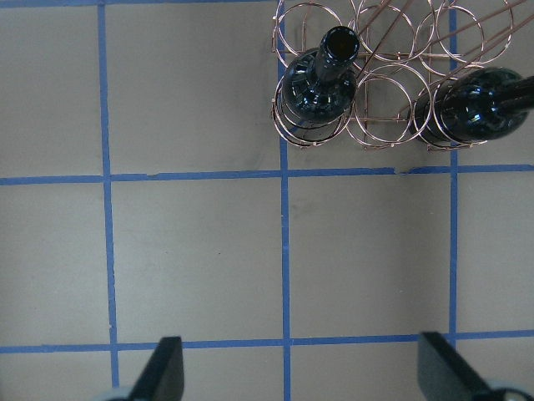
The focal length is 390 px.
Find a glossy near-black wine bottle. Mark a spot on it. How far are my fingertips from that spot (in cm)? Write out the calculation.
Where the fingertips would meet: pixel (298, 343), depth ≈ 16.0 cm
Glossy near-black wine bottle: pixel (486, 104), depth ≈ 35.9 cm
Ahead = object depth − fingertip depth = 35.9 − 16.0 = 19.9 cm
Right of the fingertips ≈ 19.0 cm
Down from the fingertips ≈ -14.7 cm
Straight-line distance = √(ahead² + right² + down²) = √(19.9² + 19.0² + (-14.7)²) = 31.2 cm
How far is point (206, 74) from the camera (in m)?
0.525
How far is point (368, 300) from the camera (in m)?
0.546
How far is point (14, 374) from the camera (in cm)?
54.5
